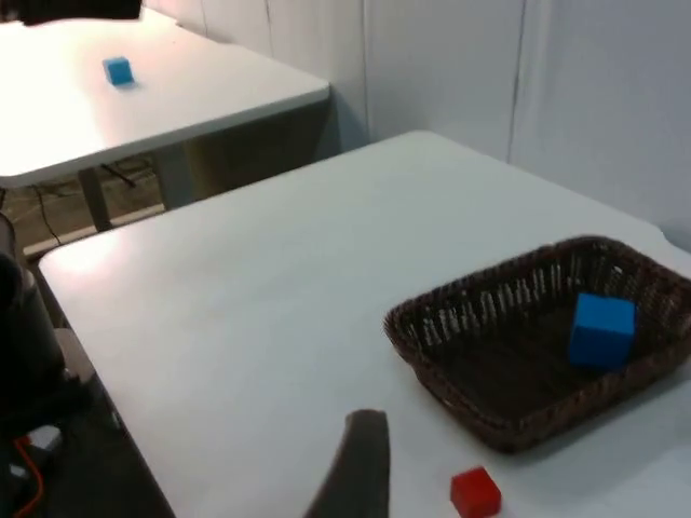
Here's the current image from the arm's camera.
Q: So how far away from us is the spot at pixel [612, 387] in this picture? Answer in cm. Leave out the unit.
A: 55.3
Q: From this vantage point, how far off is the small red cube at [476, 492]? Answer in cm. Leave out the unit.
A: 51.1
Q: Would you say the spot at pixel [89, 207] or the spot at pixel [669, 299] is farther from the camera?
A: spot at pixel [89, 207]
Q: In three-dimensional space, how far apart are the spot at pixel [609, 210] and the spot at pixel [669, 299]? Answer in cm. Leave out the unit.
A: 27.8
